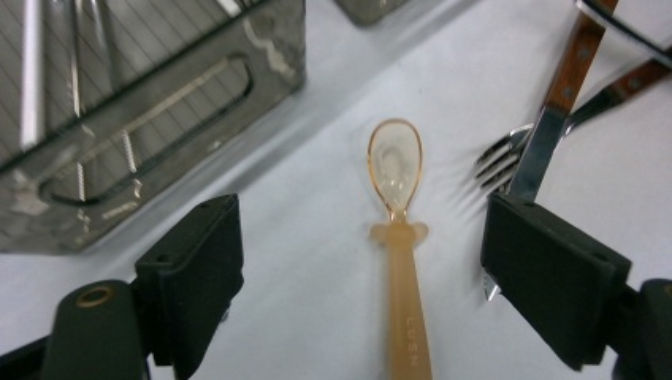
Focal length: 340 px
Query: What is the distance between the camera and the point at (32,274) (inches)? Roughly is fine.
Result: Looks like 6 inches.
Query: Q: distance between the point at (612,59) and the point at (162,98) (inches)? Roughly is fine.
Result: I'd say 9 inches.
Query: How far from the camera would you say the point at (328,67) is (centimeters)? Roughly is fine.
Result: The point at (328,67) sits about 19 centimeters away.
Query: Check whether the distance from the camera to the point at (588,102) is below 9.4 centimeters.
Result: no
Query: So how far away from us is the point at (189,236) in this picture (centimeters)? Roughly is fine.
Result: It's roughly 7 centimeters from the lens.
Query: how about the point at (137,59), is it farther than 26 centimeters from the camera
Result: no
